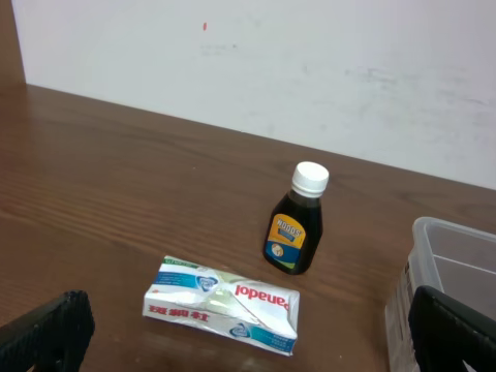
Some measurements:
Distance from the claw tips to the white cap @ (308, 182) is estimated at twenty-one centimetres.
The horizontal offset in the image from the tool tip to the small dark bottle @ (295, 233) is five centimetres right.
The forward offset of the small dark bottle @ (295, 233) from the gripper's fingertips along the gripper's axis is nineteen centimetres.
